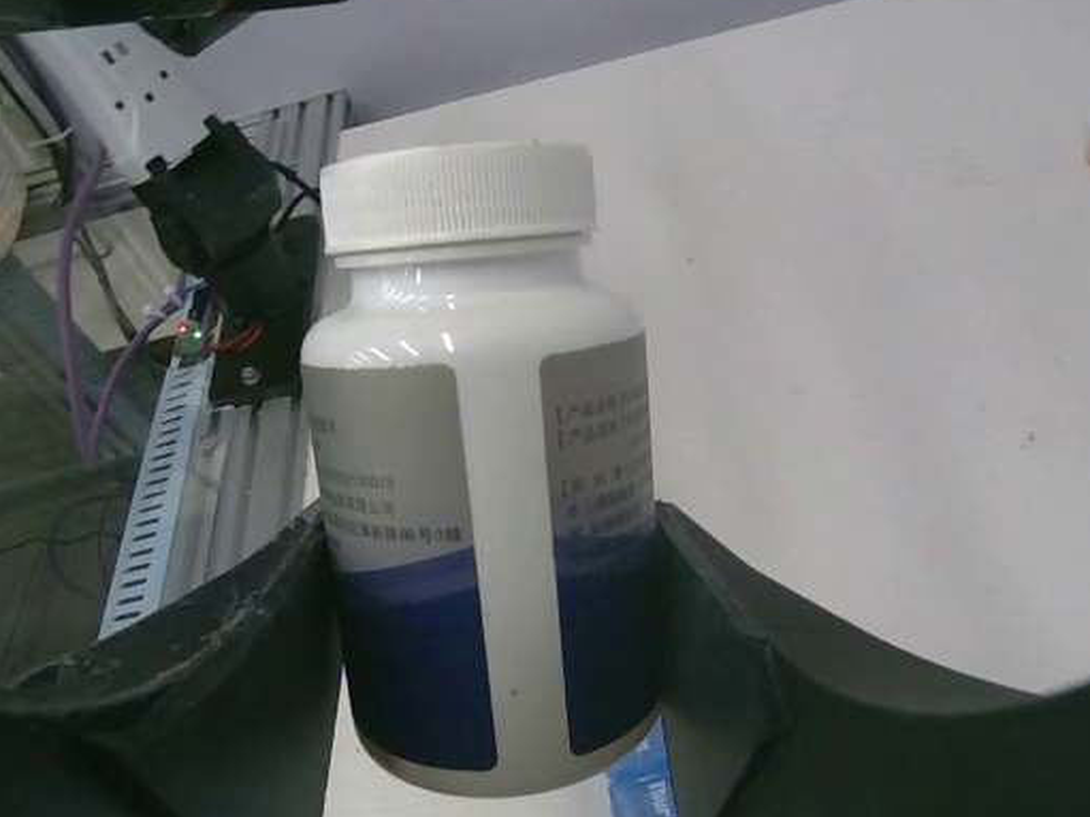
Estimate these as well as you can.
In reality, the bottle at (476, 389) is 4.6 cm wide.
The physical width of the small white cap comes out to 1.2 cm.
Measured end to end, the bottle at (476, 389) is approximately 8.5 cm.
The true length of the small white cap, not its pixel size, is 3.6 cm.
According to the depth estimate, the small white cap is 10.1 cm from the camera.
